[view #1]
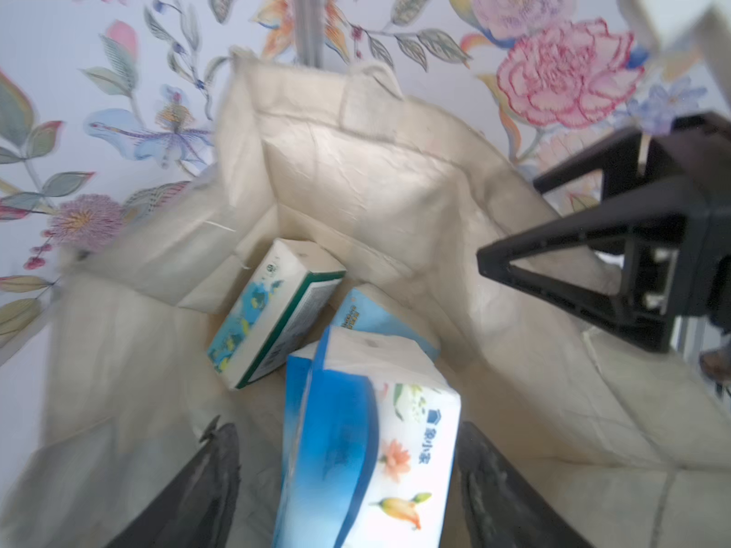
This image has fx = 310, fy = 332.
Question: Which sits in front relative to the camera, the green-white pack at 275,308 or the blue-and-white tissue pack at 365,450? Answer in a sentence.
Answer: In the comparison between the green-white pack at 275,308 and the blue-and-white tissue pack at 365,450, the closer to the camera is the blue-and-white tissue pack.

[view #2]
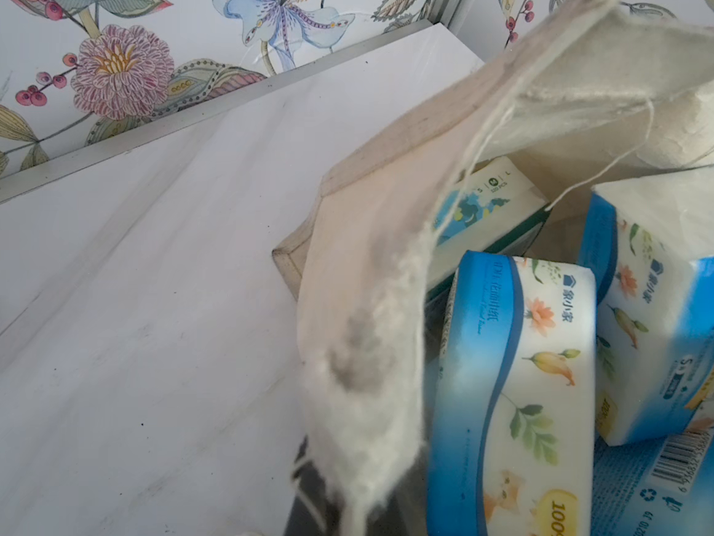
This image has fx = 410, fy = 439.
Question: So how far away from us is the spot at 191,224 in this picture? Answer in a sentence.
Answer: Along the camera's viewing axis, the spot at 191,224 is 33.8 cm out.

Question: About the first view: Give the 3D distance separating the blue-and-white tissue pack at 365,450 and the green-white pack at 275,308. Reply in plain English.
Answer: Straight-line distance, the blue-and-white tissue pack at 365,450 to the green-white pack at 275,308: 17.6 cm.

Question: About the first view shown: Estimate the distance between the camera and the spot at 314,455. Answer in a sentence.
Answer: The distance from the camera to the spot at 314,455 is 12.4 cm.

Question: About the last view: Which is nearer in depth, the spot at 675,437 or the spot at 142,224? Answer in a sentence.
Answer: Between the spot at 675,437 and the spot at 142,224, the one more in the foreground is the spot at 675,437.

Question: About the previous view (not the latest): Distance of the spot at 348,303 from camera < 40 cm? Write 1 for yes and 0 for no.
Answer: 1

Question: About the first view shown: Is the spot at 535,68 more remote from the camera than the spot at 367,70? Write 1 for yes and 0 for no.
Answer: 1

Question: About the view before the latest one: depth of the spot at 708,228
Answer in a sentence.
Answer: Seen from the camera, the spot at 708,228 lies at a depth of 10.5 cm.

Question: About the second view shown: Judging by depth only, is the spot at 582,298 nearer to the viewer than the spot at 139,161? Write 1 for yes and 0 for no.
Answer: 1

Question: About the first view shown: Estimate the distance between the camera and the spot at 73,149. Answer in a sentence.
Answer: The camera's distance to the spot at 73,149 comes out to 35.3 cm.

